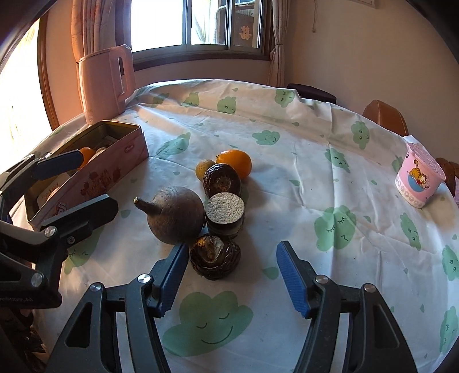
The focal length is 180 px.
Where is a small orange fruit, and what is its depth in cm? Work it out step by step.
Pixel: (236, 158)
Opposite edges: (222, 152), (251, 170)
Span in pixels = sqrt((251 - 222)^2 + (170 - 152)^2) = 34 px
Actual span: about 3.8 cm
Depth = focal length * actual span / span in pixels = 180 * 3.8 / 34 = 20.1 cm
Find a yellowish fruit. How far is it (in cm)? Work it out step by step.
Pixel: (204, 165)
Opposite edges: (196, 176), (209, 159)
Span in pixels = sqrt((209 - 196)^2 + (176 - 159)^2) = 21 px
Actual span: about 2.3 cm
Depth = focal length * actual span / span in pixels = 180 * 2.3 / 21 = 19.7 cm
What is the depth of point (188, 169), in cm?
21.1
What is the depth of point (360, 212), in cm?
16.9
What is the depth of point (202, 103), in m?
0.357
